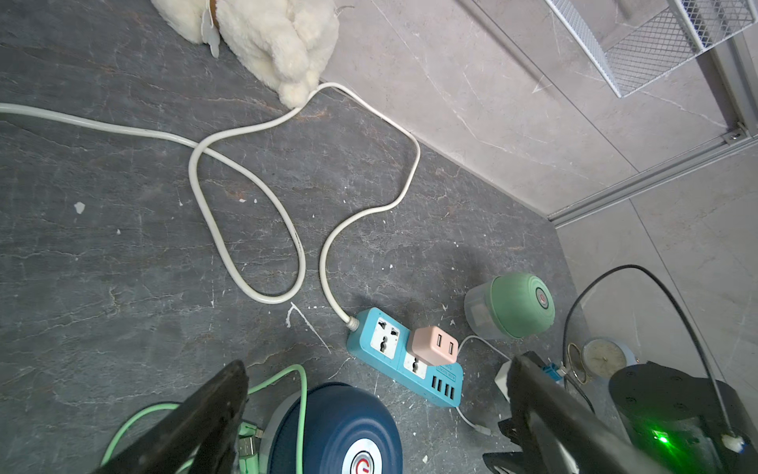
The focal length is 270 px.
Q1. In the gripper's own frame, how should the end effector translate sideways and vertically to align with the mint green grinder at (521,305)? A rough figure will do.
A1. The alignment correction needed for the mint green grinder at (521,305) in gripper coordinates is 20 centimeters to the right and 17 centimeters down.

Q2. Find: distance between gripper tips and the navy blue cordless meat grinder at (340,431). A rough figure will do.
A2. Roughly 11 centimeters.

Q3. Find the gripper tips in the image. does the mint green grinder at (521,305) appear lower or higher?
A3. In the image, the mint green grinder at (521,305) appears higher than the gripper tips.

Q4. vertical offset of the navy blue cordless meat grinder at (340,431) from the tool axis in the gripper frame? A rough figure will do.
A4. The TCP, moving up or down in the gripper frame to center on the navy blue cordless meat grinder at (340,431), needs to go 10 centimeters down.

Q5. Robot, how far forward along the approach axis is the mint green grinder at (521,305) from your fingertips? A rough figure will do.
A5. Still 22 centimeters.

